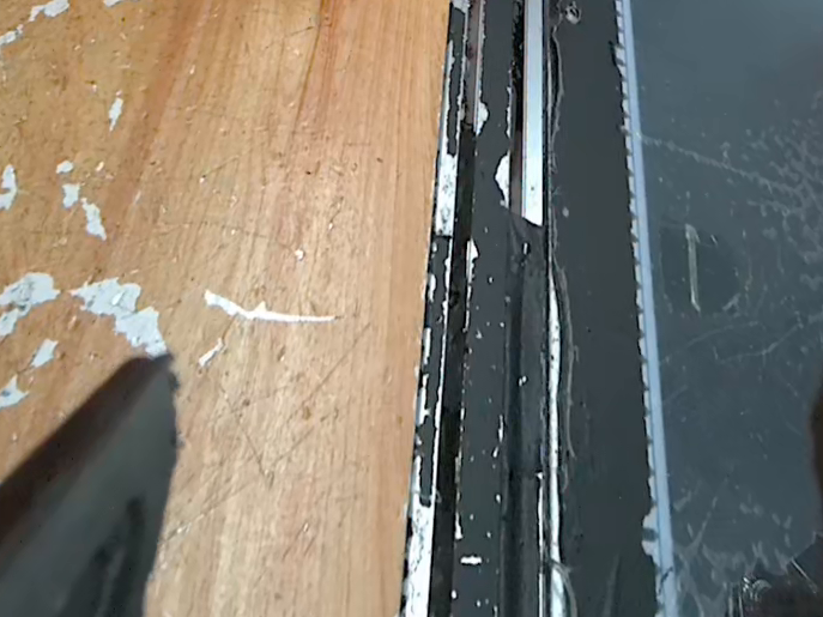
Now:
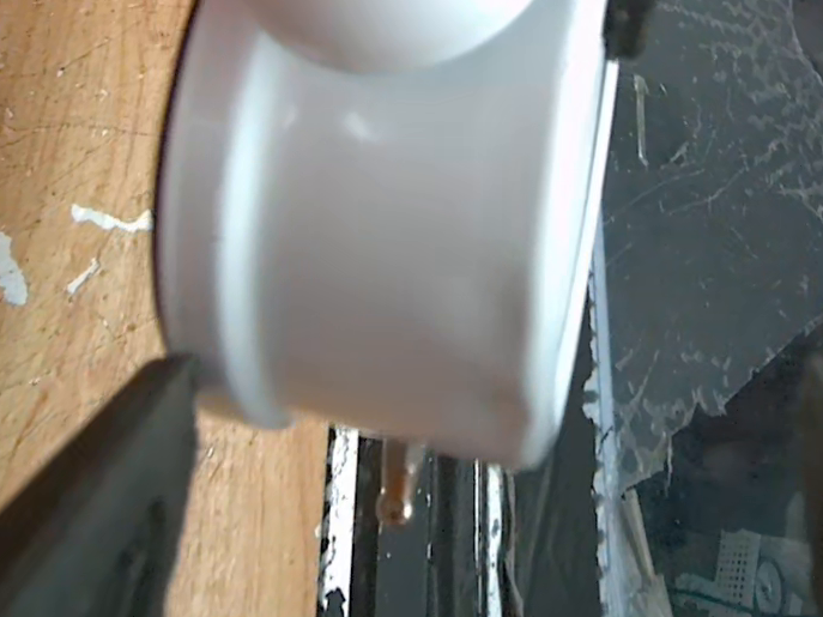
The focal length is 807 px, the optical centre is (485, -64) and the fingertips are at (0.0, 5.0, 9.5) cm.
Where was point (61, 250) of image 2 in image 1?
[195, 328]
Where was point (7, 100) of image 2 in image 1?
[162, 198]
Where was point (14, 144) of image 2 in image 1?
[165, 235]
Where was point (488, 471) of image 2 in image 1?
[551, 591]
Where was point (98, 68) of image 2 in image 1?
[231, 178]
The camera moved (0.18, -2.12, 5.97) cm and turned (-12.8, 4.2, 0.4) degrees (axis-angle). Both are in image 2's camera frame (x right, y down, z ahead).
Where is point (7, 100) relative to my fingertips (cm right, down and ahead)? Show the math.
In image 1: (162, 198)
Lens distortion: small
With the camera's turn undone = (162, 198) rotated by (12.8, -4.2, -0.4) degrees = (109, 17)
Disparity in x = 109 - 7 = 102 px
Pixels from centre = 109 - 485 = -376 px
Depth = (focal length × move right - pixels from centre × move ahead) / disparity = (807 × 0.18 - (-376) × 5.97) / 102 = (145.26 - (-2244.72)) / 102 = 2389.98 / 102 = 23.4 cm
Right of the camera ≈ -13.9 cm
Down from the camera ≈ 4.4 cm
Offset = (right, down, depth) - fingertips = (-13.9, 4.4, 23.4) - (0.0, 5.0, 9.5) = (-13.9, -0.6, 13.9) cm
Is that point where the fingertips would close? no
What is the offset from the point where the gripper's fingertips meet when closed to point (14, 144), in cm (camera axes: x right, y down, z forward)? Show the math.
In image 1: (165, 235)
Lens distortion: small
With the camera's turn undone = (165, 235) rotated by (12.8, -4.2, -0.4) degrees = (116, 51)
Disparity in x = 116 - 14 = 102 px
Pixels from centre = 116 - 485 = -369 px
Depth = (focal length × move right - pixels from centre × move ahead) / disparity = (807 × 0.18 - (-369) × 5.97) / 102 = (145.26 - (-2202.93)) / 102 = 2348.19 / 102 = 23.0 cm
Right of the camera ≈ -13.5 cm
Down from the camera ≈ 5.5 cm
Offset = (right, down, depth) - fingertips = (-13.5, 5.5, 23.0) - (0.0, 5.0, 9.5) = (-13.5, 0.5, 13.5) cm
Is that point where the fingertips would close? no
